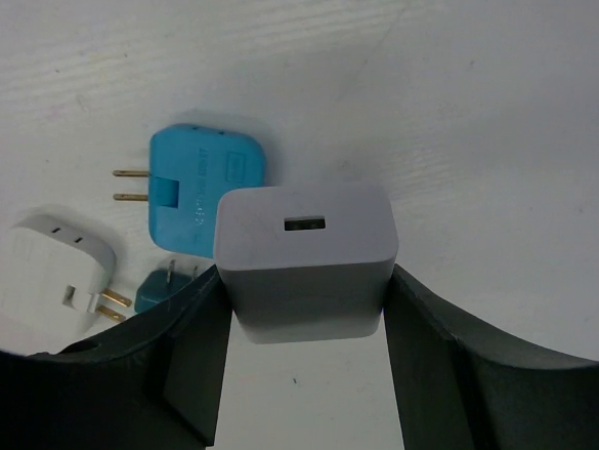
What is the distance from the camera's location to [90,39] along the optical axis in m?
0.20

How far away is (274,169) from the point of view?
0.697 ft

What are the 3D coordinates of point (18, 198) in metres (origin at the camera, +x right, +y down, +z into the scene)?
(-0.158, -0.015, 0.230)

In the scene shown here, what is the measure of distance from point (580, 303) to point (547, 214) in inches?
2.49

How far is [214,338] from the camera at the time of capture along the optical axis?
11.7 centimetres

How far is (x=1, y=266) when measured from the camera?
0.23 m

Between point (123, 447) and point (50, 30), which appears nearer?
point (123, 447)

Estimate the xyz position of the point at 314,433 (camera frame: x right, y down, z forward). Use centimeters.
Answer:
(1.1, 14.6, 28.1)

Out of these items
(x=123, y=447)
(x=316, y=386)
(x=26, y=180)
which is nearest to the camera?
(x=123, y=447)

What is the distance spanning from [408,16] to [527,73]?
6.3 centimetres

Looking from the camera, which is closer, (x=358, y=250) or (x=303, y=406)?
(x=358, y=250)

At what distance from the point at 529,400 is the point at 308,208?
0.09 meters

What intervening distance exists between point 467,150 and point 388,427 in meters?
0.19

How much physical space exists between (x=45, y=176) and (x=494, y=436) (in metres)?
0.24

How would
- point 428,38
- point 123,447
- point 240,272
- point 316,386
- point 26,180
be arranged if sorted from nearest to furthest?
1. point 123,447
2. point 240,272
3. point 428,38
4. point 26,180
5. point 316,386

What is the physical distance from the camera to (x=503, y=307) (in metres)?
0.23

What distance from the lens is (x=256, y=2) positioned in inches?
7.24

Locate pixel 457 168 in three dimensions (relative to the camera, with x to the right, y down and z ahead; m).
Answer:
(0.081, -0.029, 0.205)

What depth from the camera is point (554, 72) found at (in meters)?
0.18

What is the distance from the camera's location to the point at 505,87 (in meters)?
0.19

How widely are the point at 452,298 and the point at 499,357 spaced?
7.17 inches

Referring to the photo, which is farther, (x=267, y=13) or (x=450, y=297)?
(x=450, y=297)

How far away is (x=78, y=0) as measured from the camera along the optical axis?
0.19 metres
